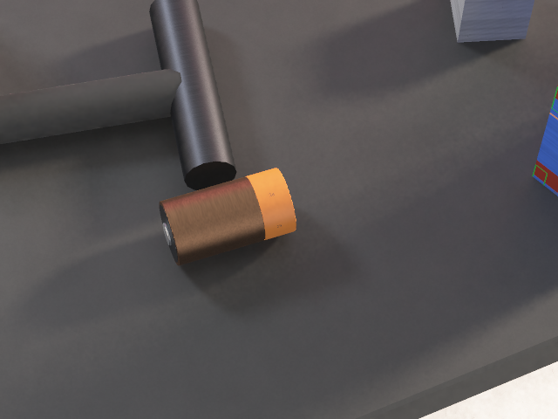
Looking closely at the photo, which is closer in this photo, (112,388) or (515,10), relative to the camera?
(112,388)

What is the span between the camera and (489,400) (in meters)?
1.468

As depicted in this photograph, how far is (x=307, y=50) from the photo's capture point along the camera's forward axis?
852 millimetres

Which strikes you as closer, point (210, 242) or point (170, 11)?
point (210, 242)

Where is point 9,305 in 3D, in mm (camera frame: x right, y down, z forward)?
(-132, 47, 769)

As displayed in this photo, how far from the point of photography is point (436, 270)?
2.566 ft

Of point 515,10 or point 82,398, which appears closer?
point 82,398

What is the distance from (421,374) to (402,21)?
213mm

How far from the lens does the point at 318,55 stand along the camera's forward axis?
850 mm

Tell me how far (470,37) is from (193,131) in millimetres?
168

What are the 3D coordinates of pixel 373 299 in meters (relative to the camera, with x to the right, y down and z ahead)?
(0.047, 0.044, 0.773)

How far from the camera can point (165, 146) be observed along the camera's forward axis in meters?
0.819

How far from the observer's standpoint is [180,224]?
29.80 inches

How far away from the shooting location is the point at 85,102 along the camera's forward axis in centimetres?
80.3

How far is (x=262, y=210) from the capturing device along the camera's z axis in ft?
2.508

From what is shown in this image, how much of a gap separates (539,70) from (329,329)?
0.195m
